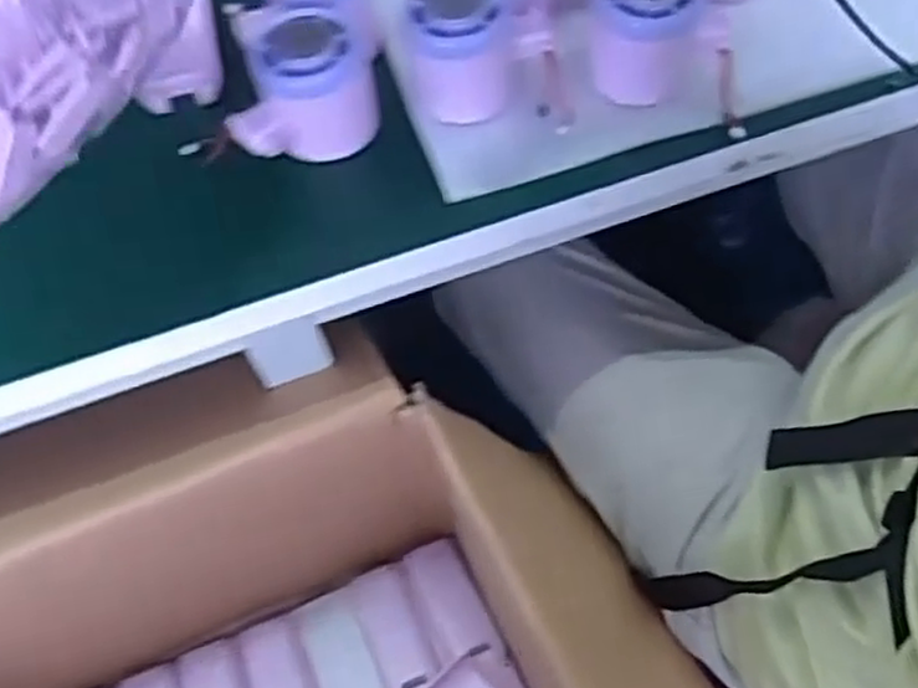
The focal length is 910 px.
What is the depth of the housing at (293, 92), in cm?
47.7
